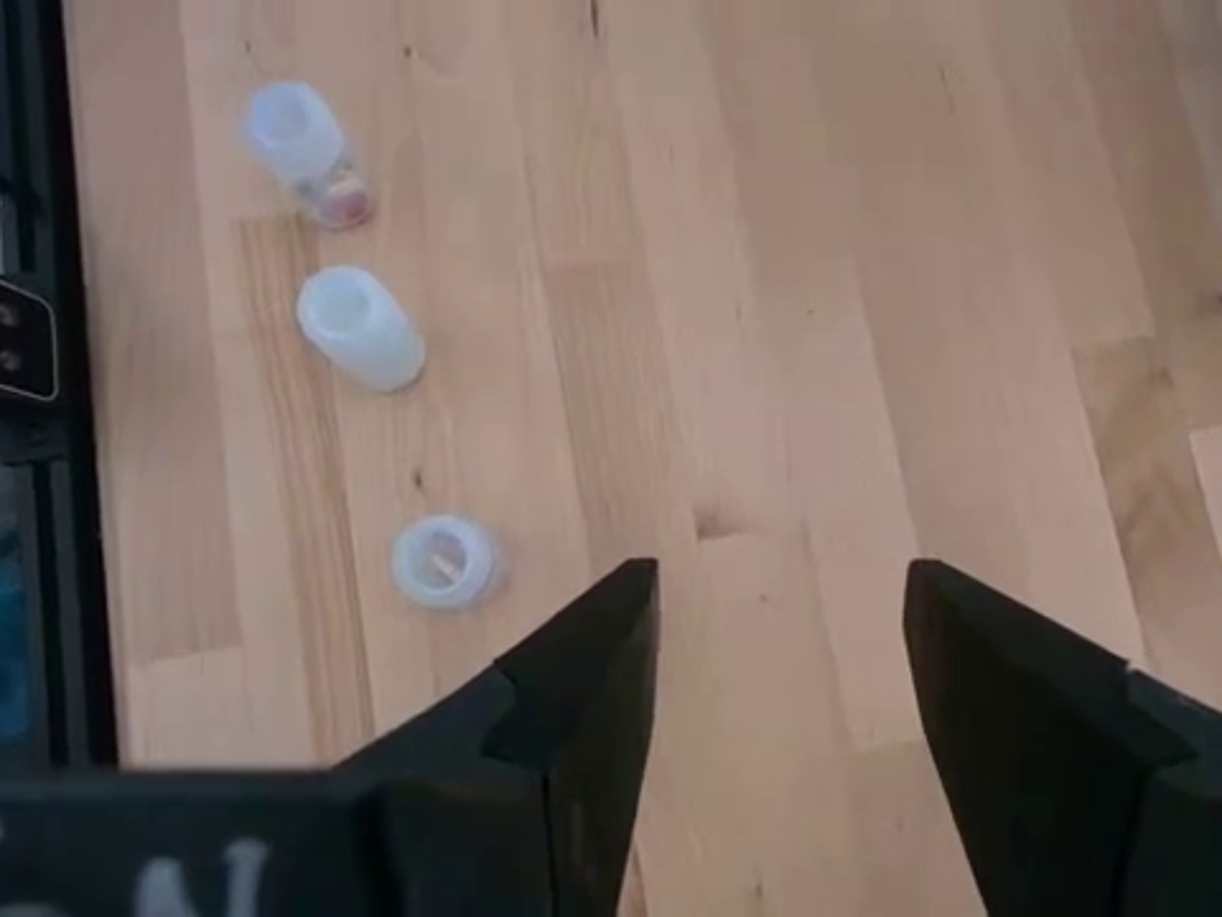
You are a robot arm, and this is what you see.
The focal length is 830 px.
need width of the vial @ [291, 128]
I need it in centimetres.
2.8 centimeters
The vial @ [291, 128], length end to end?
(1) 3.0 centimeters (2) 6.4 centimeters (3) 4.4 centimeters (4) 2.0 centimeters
2
